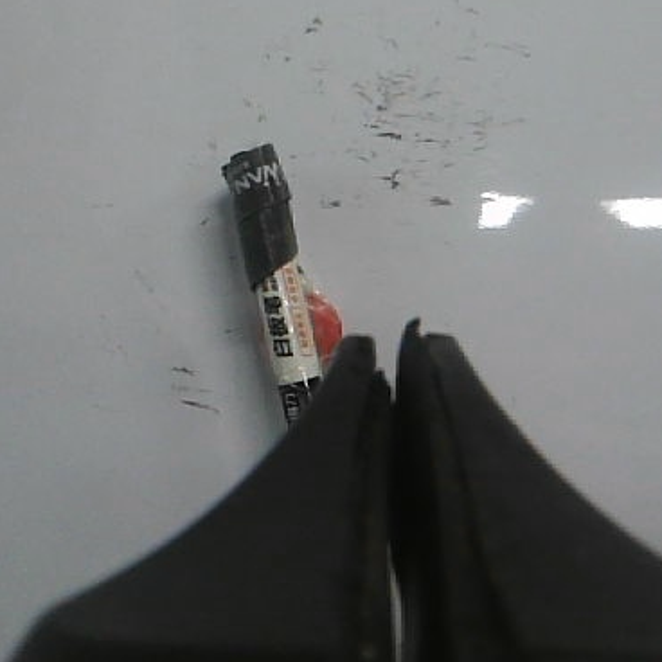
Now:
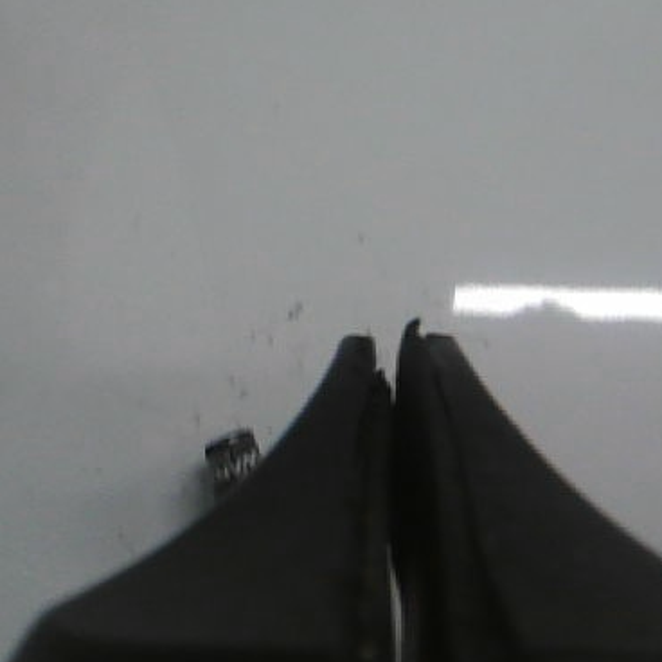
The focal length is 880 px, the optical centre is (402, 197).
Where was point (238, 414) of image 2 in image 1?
[256, 133]
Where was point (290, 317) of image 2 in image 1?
[307, 29]
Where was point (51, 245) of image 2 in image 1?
out of view
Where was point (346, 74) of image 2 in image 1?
out of view
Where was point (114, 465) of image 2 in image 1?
[125, 190]
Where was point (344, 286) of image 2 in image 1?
out of view
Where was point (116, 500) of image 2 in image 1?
[129, 227]
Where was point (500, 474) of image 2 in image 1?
on the gripper
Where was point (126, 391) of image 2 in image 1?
[133, 113]
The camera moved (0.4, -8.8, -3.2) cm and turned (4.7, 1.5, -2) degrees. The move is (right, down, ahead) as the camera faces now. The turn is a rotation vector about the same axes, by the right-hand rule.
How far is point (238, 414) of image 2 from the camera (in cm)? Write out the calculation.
Match in image 1: (256, 133)
Lens distortion: small
Without the rotation = (256, 133) rotated by (-4.7, -1.5, 2) degrees = (234, 200)
Disparity in y = 200 - 414 = -214 px
Pixels from centre = 200 - 197 = 3 px
Depth = (focal length * move down - pixels from centre * move ahead) / disparity = (880 * (-8.8) - 3 * (-3.2)) / (-214) = (-7744 - (-9.6)) / (-214) = -7734.4 / (-214) = 36.1 cm
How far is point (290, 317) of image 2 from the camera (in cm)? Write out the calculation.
Match in image 1: (307, 29)
Lens distortion: small
Without the rotation = (307, 29) rotated by (-4.7, -1.5, 2) degrees = (290, 99)
Disparity in y = 99 - 317 = -218 px
Pixels from centre = 99 - 197 = -98 px
Depth = (focal length * move down - pixels from centre * move ahead) / disparity = (880 * (-8.8) - (-98) * (-3.2)) / (-218) = (-7744 - 313.6) / (-218) = -8057.6 / (-218) = 37.0 cm
